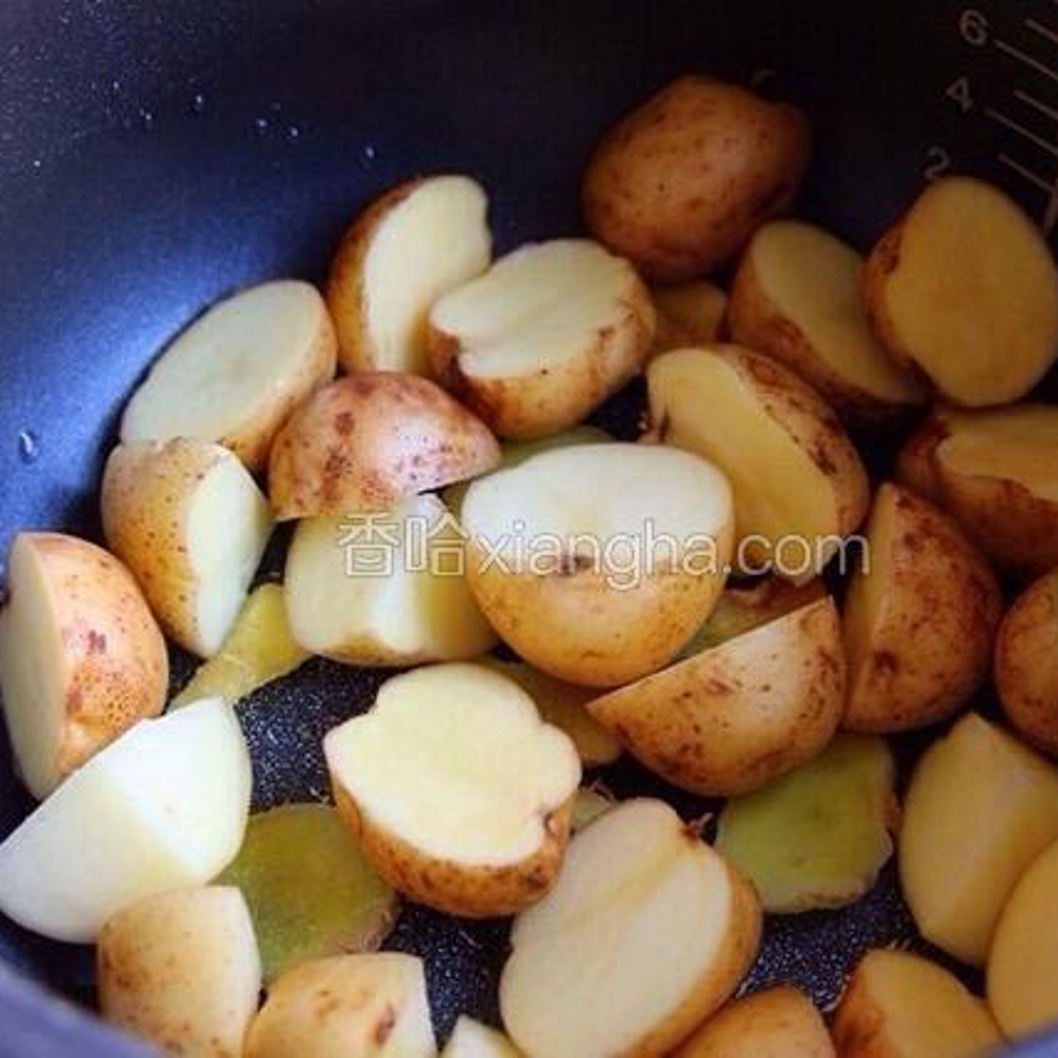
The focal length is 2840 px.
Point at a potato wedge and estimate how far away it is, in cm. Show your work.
Pixel: (600, 556)
Endpoints: (472, 585), (729, 526)
Apparent span = √((729 - 472)² + (585 - 526)²) = 264 px
Physical span ≈ 4.3 cm
Distance = focal length × physical span / apparent span = 2840 × 4.3 / 264 = 46.3 cm
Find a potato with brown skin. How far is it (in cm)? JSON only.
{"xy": [1034, 481], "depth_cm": 47.5}
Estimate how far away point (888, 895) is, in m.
0.471
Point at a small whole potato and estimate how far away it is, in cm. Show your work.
Pixel: (695, 177)
Endpoints: (595, 234), (801, 112)
Apparent span = √((801 - 595)² + (234 - 112)²) = 239 px
Physical span ≈ 4.3 cm
Distance = focal length × physical span / apparent span = 2840 × 4.3 / 239 = 51.1 cm
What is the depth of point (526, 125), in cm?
52.3
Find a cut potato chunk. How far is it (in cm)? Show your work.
Pixel: (127, 826)
Endpoints: (6, 913), (244, 742)
Apparent span = √((244 - 6)² + (913 - 742)²) = 293 px
Physical span ≈ 4.6 cm
Distance = focal length × physical span / apparent span = 2840 × 4.6 / 293 = 44.6 cm
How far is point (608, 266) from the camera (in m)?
0.510
